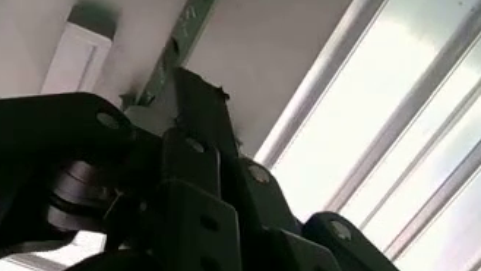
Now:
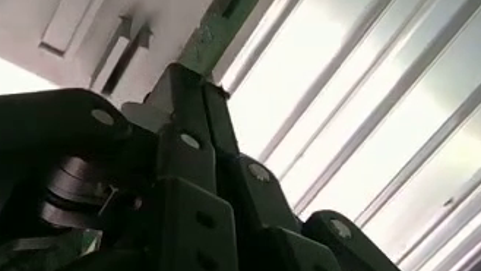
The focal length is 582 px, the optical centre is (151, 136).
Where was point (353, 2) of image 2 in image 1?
[416, 55]
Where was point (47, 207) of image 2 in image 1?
moved
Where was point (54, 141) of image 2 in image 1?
on the gripper
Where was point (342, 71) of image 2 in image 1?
[406, 138]
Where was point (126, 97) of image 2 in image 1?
hidden
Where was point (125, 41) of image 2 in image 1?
hidden
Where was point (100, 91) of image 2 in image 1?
hidden
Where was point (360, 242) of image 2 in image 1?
on the gripper
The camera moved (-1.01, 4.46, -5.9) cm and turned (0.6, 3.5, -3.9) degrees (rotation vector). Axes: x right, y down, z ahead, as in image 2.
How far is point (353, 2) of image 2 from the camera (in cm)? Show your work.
In image 1: (416, 55)
Lens distortion: small
Corrected for the turn = (416, 55) rotated by (-0.6, -3.5, 3.9) degrees = (378, 80)
Shift in y = 80 - 2 = 78 px
Pixels from centre = 80 - 136 = -56 px
Depth = (focal length * move down - pixels from centre * move ahead) / shift = (582 * 4.46 - (-56) * (-5.9)) / 78 = (2595.72 - 330.4) / 78 = 2265.32 / 78 = 29.0 cm
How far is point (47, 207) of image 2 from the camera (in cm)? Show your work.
In image 1: it moved, so can't triangulate
Estimated depth ~ 11.2 cm
